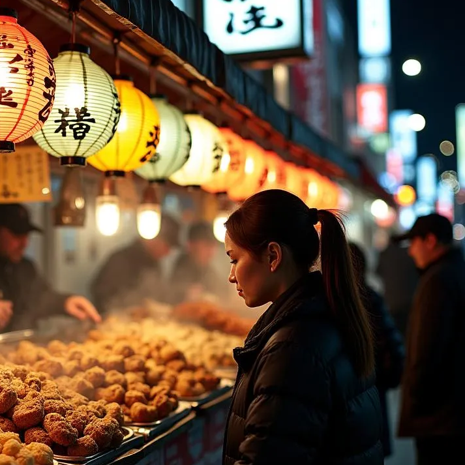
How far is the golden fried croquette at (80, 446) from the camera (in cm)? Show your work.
Edge pixels: (67, 448), (98, 448)
Physical span ≈ 16.4 cm
Span in pixels = 98 - 67 = 31 px
Focal length ≈ 730 px
Distance from the camera = focal length × physical span / span in pixels = 730 × 16.4 / 31 = 386.2 cm
